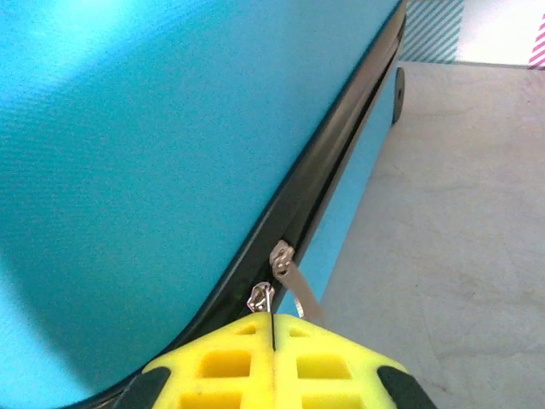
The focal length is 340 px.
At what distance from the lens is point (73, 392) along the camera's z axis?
0.251ft

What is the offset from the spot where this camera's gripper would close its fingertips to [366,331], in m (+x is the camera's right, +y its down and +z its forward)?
(0.059, 0.043, 0.114)

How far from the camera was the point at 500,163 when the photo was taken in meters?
0.297

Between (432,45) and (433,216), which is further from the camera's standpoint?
(432,45)

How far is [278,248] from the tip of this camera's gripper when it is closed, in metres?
0.034

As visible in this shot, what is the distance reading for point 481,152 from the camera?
31.4cm

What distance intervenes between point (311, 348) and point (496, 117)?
384 millimetres

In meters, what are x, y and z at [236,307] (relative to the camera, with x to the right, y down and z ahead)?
(-0.010, 0.032, 0.107)

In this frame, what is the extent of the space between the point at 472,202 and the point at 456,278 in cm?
8.0

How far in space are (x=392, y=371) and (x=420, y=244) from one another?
20.6cm

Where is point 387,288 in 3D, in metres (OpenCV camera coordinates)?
(0.080, 0.056, 0.226)

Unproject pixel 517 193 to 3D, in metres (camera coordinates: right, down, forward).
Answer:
(0.200, -0.010, 0.266)

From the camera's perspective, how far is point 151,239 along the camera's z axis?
83 millimetres

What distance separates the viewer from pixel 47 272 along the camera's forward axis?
6.5 cm

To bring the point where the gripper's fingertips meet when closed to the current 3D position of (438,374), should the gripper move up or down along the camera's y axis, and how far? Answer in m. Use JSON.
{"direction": "down", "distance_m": 0.057}

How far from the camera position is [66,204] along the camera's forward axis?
0.065m

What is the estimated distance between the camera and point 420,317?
8.13 inches

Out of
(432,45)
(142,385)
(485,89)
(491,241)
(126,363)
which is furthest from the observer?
(432,45)

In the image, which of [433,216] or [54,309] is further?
[433,216]

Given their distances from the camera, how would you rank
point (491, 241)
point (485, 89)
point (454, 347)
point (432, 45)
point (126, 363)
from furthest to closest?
point (432, 45)
point (485, 89)
point (491, 241)
point (454, 347)
point (126, 363)

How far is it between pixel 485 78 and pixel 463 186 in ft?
0.728

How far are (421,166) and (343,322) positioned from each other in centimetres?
17.9

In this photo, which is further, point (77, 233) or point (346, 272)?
point (346, 272)

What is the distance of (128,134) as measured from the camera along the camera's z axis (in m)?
0.073

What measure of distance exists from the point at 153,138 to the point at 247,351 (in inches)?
2.04

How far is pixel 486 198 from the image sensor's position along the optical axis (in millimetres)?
269

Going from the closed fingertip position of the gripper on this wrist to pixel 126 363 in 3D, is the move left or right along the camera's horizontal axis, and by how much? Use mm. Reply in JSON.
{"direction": "left", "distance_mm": 37}
